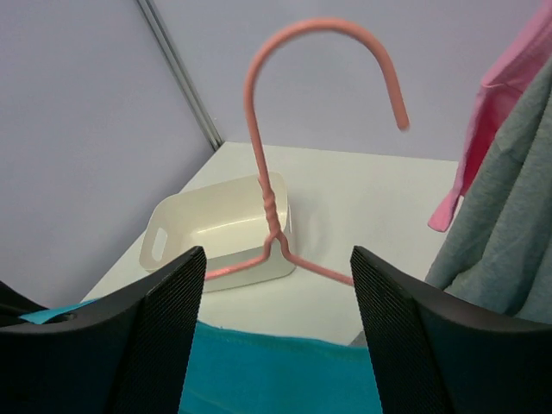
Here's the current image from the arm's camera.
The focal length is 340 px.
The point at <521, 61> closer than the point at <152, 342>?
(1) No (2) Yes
1
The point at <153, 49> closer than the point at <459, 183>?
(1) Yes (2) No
2
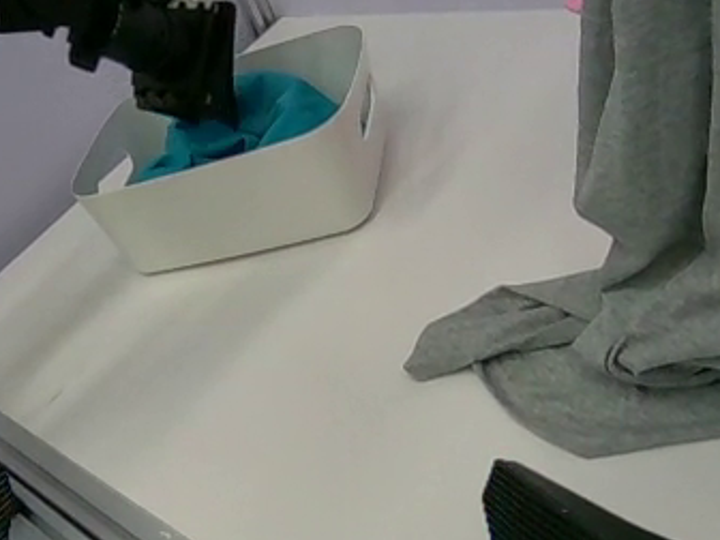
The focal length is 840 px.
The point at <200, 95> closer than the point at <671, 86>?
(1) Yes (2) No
2
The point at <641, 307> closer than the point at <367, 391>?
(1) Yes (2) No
1
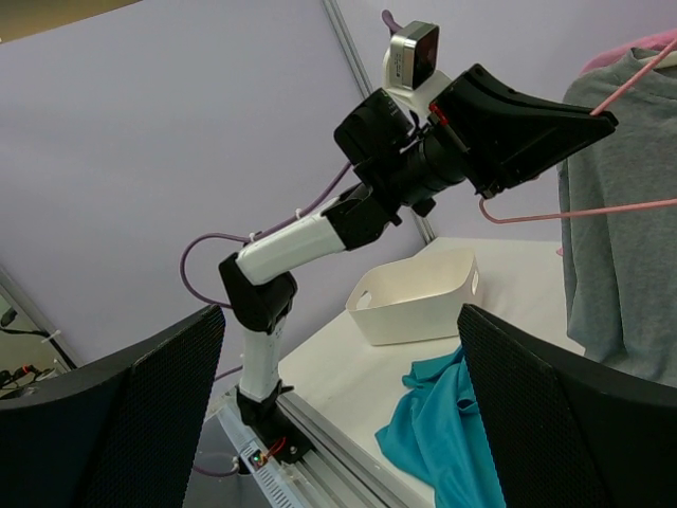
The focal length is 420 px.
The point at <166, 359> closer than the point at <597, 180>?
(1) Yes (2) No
1
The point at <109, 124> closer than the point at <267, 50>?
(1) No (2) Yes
2
